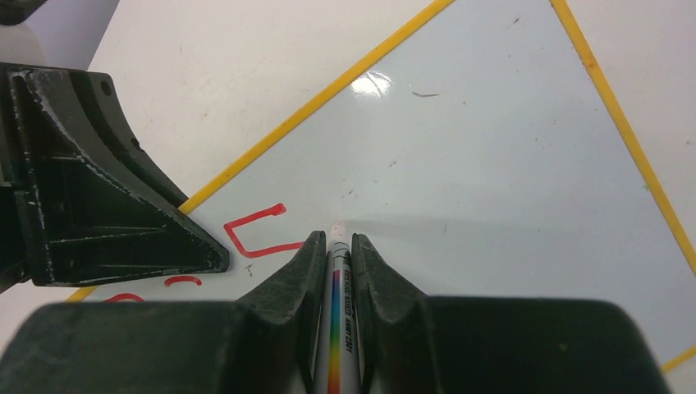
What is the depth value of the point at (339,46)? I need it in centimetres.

41.8 cm.

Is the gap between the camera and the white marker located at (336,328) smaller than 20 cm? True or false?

True.

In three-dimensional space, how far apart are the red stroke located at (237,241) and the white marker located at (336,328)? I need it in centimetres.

11.1 cm.

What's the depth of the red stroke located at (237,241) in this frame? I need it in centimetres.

18.7 cm.

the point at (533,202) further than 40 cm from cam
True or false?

False.

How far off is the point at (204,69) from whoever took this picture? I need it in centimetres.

48.4 cm.

